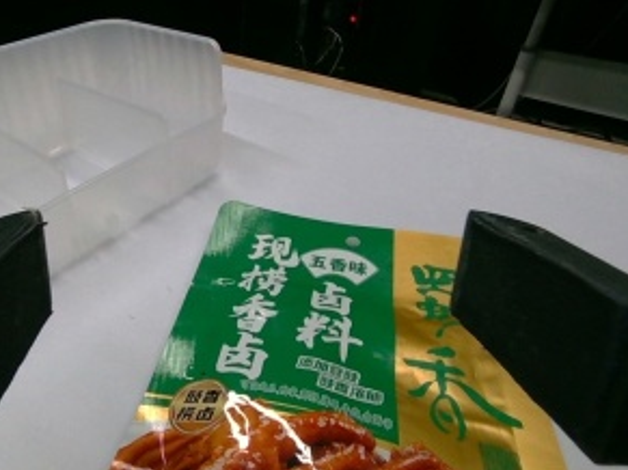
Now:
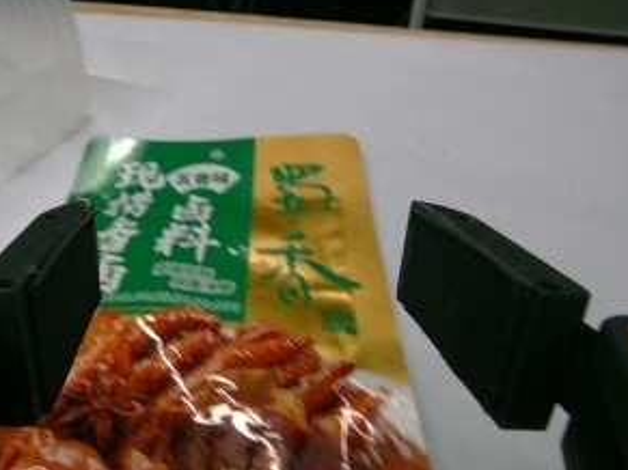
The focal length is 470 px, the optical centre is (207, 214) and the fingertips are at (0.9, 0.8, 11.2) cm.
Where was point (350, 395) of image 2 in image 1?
out of view
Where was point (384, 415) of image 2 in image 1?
out of view
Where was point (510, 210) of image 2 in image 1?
out of view
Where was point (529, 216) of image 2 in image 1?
out of view
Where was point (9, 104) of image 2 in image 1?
[155, 157]
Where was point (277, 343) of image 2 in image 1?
out of view
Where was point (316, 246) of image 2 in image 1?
[466, 367]
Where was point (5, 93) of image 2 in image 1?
[154, 147]
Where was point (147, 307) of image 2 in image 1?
[294, 405]
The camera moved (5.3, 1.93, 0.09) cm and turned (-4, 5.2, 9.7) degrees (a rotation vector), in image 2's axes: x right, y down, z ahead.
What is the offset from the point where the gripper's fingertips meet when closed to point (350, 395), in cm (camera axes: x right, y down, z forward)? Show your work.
Match in image 1: out of view, so can't triangulate
Estimated depth ≈ 16.1 cm
Right of the camera = (x − centre x) × depth / focal length = (350 − 207) × 16.1 / 470 = 4.9 cm
Down from the camera = (y − centre y) × depth / focal length = (395 − 214) × 16.1 / 470 = 6.2 cm
Offset = (right, down, depth) − fingertips = (4.9, 6.2, 16.1) − (0.9, 0.8, 11.2) = (4.0, 5.4, 4.9) cm
If I closed now, would that point be between the fingertips? no
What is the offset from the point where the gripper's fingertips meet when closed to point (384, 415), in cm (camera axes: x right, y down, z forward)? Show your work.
Match in image 1: out of view, so can't triangulate
Estimated depth ≈ 15.5 cm
Right of the camera = (x − centre x) × depth / focal length = (384 − 207) × 15.5 / 470 = 5.8 cm
Down from the camera = (y − centre y) × depth / focal length = (415 − 214) × 15.5 / 470 = 6.6 cm
Offset = (right, down, depth) − fingertips = (5.8, 6.6, 15.5) − (0.9, 0.8, 11.2) = (4.9, 5.8, 4.3) cm
If I closed now, would that point be between the fingertips? no
